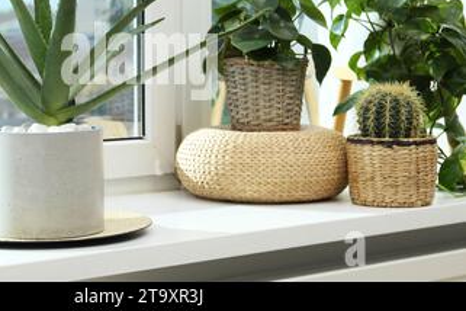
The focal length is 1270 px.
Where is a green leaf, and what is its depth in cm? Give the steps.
Pixel: (137, 80)
Opposite edges: (60, 119), (247, 23)
Apparent size = sqrt((247 - 60)^2 + (119 - 23)^2) = 210 px
Real size ≈ 28.9 cm
Depth = focal length * real size / apparent size = 1270 * 28.9 / 210 = 174.8 cm
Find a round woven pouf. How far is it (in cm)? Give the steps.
Pixel: (264, 166)
Opposite edges: (177, 164), (346, 166)
Apparent size = sqrt((346 - 177)^2 + (166 - 164)^2) = 169 px
Real size ≈ 26.5 cm
Depth = focal length * real size / apparent size = 1270 * 26.5 / 169 = 199.1 cm
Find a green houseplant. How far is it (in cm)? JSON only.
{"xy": [42, 90], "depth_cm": 173.3}
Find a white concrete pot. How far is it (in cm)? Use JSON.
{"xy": [47, 185], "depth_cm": 168.0}
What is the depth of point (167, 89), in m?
2.176
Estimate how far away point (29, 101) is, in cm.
173.6
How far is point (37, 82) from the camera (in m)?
1.753
